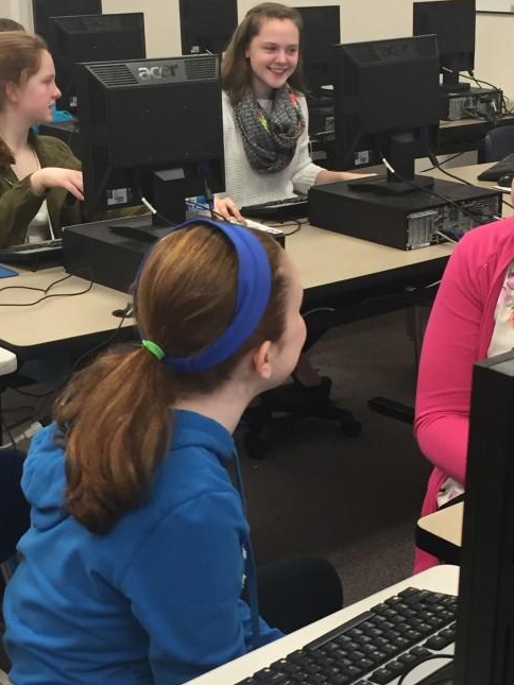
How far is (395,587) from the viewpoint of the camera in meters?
1.41

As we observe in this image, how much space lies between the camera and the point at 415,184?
3182 millimetres

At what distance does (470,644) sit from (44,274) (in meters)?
2.19

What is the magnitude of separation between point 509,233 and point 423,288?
1104 millimetres

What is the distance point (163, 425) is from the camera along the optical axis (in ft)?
4.07

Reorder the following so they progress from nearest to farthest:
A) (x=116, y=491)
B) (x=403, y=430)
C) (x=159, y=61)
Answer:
(x=116, y=491), (x=159, y=61), (x=403, y=430)

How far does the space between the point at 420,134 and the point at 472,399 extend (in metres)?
2.60

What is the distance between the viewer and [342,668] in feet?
3.90

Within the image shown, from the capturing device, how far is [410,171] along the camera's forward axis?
10.5 feet

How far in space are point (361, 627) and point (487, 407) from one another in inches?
25.0

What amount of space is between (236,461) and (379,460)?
220cm

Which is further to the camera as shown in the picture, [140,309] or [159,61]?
[159,61]

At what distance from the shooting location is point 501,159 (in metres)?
4.38

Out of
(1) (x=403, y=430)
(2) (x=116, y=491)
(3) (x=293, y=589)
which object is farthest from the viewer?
(1) (x=403, y=430)

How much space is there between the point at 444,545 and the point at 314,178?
7.71 feet

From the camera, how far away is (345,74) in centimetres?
306

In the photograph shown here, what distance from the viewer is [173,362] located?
1.29 m

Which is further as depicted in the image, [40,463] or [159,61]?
[159,61]

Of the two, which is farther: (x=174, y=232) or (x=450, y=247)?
(x=450, y=247)

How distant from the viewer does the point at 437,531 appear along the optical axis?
1550 millimetres

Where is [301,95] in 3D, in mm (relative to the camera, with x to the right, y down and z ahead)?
(149, -837, 3875)

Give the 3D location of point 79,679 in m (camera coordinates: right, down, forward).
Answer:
(-0.20, 0.37, 1.26)

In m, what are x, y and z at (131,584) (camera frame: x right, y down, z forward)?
(-0.13, 0.25, 1.20)
